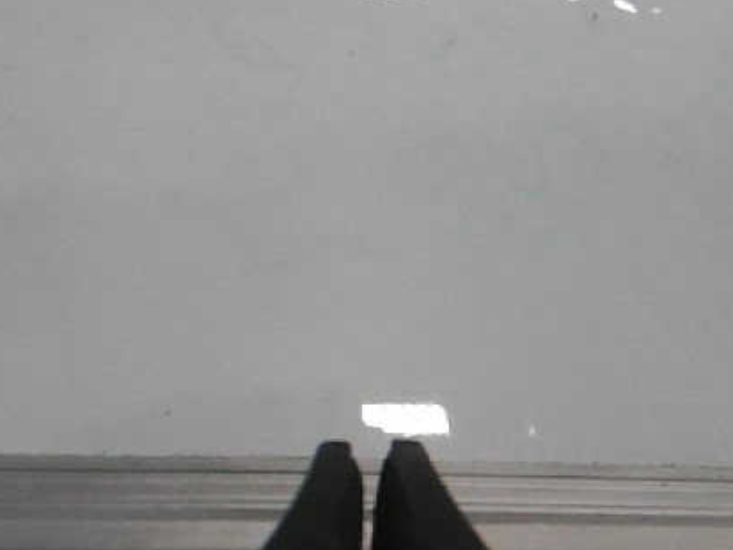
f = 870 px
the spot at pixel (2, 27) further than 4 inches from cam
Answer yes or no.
yes
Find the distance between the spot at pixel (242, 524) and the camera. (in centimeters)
16.6 centimeters
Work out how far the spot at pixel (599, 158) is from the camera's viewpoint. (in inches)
7.4 inches
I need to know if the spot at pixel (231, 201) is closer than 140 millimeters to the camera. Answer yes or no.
no
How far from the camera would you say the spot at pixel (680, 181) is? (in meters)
0.188 meters
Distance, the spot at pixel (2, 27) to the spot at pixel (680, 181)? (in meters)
0.144 meters
